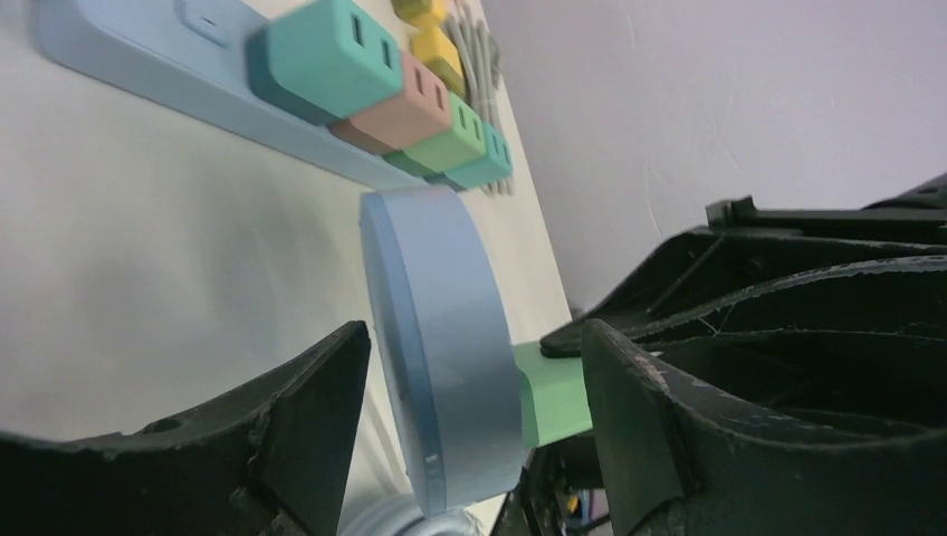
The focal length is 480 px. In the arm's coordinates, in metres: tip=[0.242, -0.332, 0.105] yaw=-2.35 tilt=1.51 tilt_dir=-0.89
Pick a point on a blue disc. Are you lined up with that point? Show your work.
Blue disc: pixel (442, 332)
Where the gripper would land if lowered straight down: (253, 380)
Error right in the picture: about -0.028 m (as if seen from straight overhead; perspective puts the point's pixel right of the landing spot)
Error up in the picture: about -0.014 m (as if seen from straight overhead; perspective puts the point's pixel above the landing spot)
Picture right, in the arm's axes = (cos(yaw), sin(yaw)) = (cos(-2.35), sin(-2.35)) = (-0.703, -0.711)
Picture up, in the arm's axes = (-sin(yaw), cos(yaw)) = (0.711, -0.703)
Move = error right * picture right + error up * picture up = -0.028 * (-0.703, -0.711) + (-0.014) * (0.711, -0.703) = (0.010, 0.030) m
Target = tip + move = (0.242, -0.332) + (0.010, 0.030) = (0.252, -0.302) m
Length of the move = sqrt(0.010^2 + 0.030^2) = 0.032 m
Lined up (within 0.02 m)? 0.032 >= 0.02, so no
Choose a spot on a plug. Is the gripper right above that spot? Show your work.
Plug: pixel (324, 60)
Where the gripper would land if lowered straight down: (253, 380)
Error right in the picture: about -0.052 m (as if seen from straight overhead; perspective puts the point's pixel right of the landing spot)
Error up in the picture: about 0.089 m
Picture right, in the arm's axes = (cos(yaw), sin(yaw)) = (cos(-2.35), sin(-2.35)) = (-0.703, -0.711)
Picture up, in the arm's axes = (-sin(yaw), cos(yaw)) = (0.711, -0.703)
Move = error right * picture right + error up * picture up = -0.052 * (-0.703, -0.711) + 0.089 * (0.711, -0.703) = (0.100, -0.026) m
Target = tip + move = (0.242, -0.332) + (0.100, -0.026) = (0.342, -0.358) m
Length of the move = sqrt(0.100^2 + (-0.026)^2) = 0.103 m
Lined up (within 0.02 m)? 0.103 >= 0.02, so no
